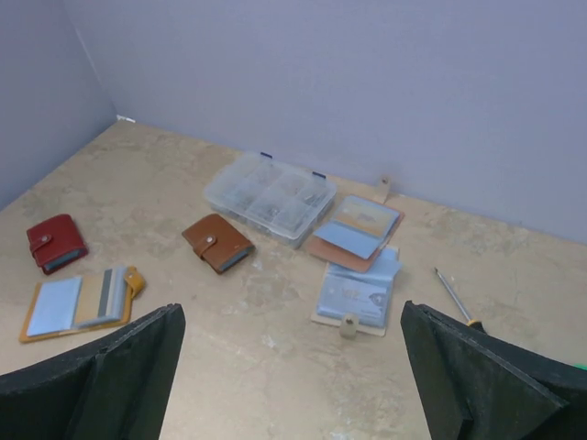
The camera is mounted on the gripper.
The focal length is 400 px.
(1) What depth would a depth sensor at the camera report for the surface at column 399, row 27? (in inches) A rough figure will do. Answer in JSON.
Solution: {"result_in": 21}
(2) What is the depth value of the surface at column 277, row 380? (in inches) A rough figure will do. Answer in JSON.
Solution: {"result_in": 20}
(3) Tell me the distance from the viewpoint to the surface at column 338, row 336. (in inches) A rough figure will do. Answer in JSON.
Solution: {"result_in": 21}
(4) Which is farther from the spot the photo was taken from, the surface at column 515, row 213 or the surface at column 256, row 120? Answer in JSON.
Solution: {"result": "surface at column 256, row 120"}
(5) Estimate the distance between the camera and the surface at column 115, row 324. (in inches) A rough figure will do. Answer in JSON.
Solution: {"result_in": 23}
(6) How far back from the lens is the surface at column 464, row 358? (in inches) A rough figure will do. Answer in JSON.
Solution: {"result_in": 4}
